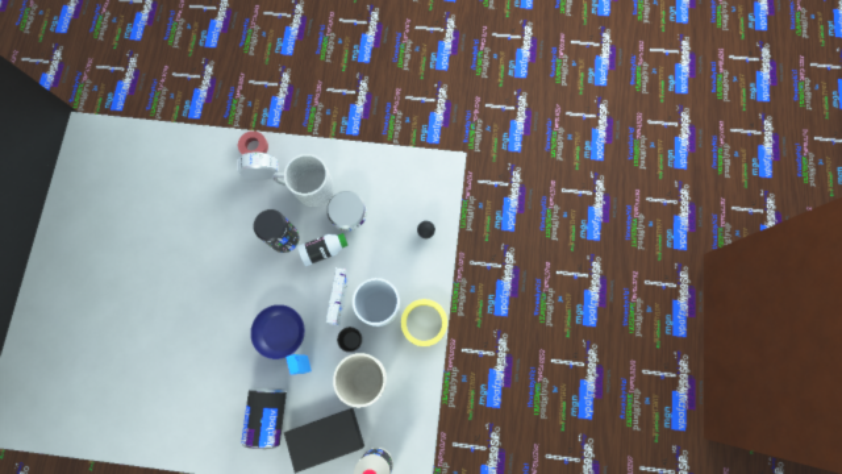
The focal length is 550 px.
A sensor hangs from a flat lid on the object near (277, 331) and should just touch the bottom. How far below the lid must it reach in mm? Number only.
27
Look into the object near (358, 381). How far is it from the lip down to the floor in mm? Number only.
125
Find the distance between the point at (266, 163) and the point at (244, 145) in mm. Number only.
112
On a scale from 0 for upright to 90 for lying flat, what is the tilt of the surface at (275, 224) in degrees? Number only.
89
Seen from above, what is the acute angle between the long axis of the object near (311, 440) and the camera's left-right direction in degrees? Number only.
19
